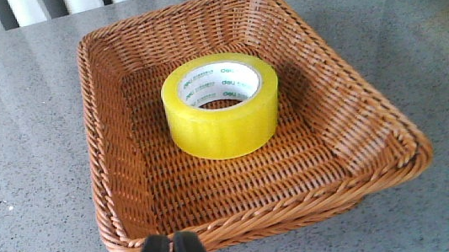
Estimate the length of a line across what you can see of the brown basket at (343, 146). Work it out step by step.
Physical span ≈ 23.6 cm
Opposite edges: (90, 158), (363, 80)
Apparent span = √((363 − 90)² + (158 − 80)²) = 284 px
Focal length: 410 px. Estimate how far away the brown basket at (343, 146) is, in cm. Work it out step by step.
Depth = focal length × physical span / apparent span = 410 × 23.6 / 284 = 34.1 cm
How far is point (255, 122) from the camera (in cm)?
36.2
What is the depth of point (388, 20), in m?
0.52
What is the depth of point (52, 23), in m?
0.68
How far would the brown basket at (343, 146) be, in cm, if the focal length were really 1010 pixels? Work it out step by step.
Depth = focal length × physical span / apparent span = 1010 × 23.6 / 284 = 83.9 cm
